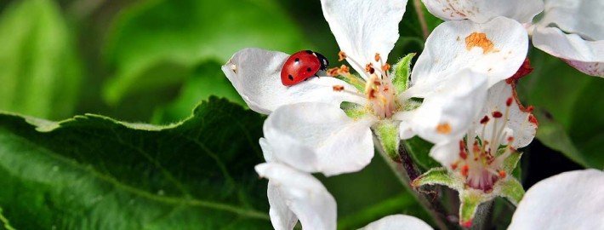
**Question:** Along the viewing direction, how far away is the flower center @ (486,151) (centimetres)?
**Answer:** Somewhere near 18.3 centimeters.

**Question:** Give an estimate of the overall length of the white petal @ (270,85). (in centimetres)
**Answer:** It's 2.0 centimeters long.

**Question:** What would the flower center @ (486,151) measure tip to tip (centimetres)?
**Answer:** I'd put the flower center @ (486,151) at 1.3 centimeters.

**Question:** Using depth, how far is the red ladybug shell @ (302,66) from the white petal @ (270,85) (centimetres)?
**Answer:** Roughly 0.5 centimeters in a straight line.

